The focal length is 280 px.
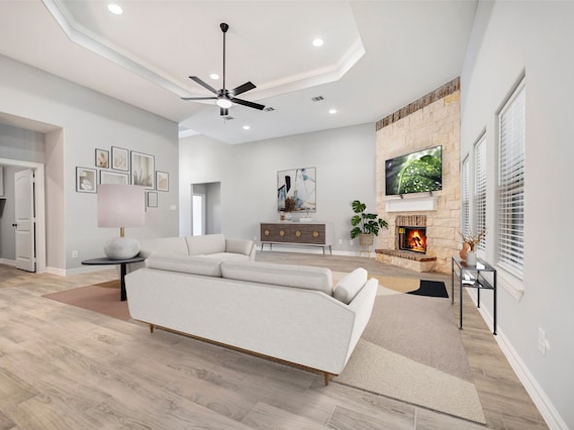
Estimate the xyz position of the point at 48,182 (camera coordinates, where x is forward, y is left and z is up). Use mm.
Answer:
(5101, 4352, 597)

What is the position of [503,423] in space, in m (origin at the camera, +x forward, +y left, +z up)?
(1.39, -1.07, -1.03)

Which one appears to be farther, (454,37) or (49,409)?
(454,37)

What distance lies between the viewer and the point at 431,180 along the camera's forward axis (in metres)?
5.20

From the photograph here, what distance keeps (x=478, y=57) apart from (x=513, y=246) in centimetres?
229

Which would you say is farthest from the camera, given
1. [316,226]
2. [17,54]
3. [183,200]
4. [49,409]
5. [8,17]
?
[183,200]

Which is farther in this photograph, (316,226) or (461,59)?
(316,226)

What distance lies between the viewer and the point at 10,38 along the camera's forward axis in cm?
370

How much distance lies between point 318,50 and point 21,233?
6516 millimetres

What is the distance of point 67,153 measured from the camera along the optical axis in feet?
15.9

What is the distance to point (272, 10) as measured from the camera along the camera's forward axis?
3428 millimetres

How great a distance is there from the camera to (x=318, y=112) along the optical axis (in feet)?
20.9

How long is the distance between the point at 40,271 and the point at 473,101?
7445 millimetres

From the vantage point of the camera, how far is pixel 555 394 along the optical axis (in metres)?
1.37

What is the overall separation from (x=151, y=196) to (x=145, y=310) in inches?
177

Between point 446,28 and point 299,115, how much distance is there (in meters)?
3.46

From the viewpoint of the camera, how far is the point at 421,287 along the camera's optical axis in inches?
159

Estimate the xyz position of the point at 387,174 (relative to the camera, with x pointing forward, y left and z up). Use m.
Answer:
(6.33, -2.27, 0.92)

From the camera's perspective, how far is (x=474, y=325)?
2.68 metres

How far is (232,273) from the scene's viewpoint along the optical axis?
195 cm

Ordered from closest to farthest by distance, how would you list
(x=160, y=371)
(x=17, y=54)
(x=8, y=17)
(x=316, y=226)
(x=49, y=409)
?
1. (x=49, y=409)
2. (x=160, y=371)
3. (x=8, y=17)
4. (x=17, y=54)
5. (x=316, y=226)

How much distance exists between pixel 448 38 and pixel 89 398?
513cm

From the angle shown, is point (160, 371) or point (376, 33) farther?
point (376, 33)
